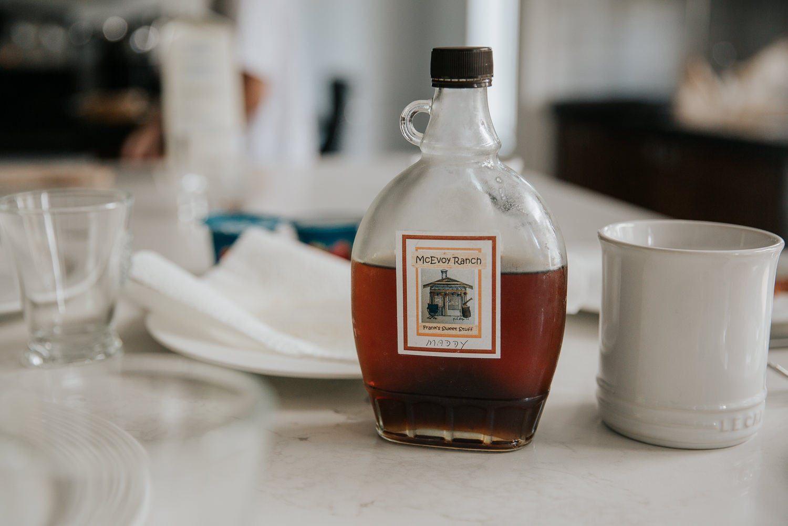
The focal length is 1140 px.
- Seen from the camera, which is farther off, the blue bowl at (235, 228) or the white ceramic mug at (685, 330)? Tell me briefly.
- The blue bowl, I'd say.
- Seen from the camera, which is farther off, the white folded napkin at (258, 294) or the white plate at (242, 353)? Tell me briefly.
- The white folded napkin, I'd say.
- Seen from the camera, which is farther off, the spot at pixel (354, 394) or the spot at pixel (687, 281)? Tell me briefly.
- The spot at pixel (354, 394), I'd say.
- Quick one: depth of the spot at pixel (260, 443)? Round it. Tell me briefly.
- Around 21 inches.
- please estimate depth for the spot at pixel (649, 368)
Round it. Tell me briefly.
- Its depth is about 21 inches.
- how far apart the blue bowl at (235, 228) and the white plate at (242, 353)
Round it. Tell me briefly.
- Approximately 8 inches.
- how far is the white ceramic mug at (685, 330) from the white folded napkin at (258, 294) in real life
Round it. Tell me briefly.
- I get 11 inches.
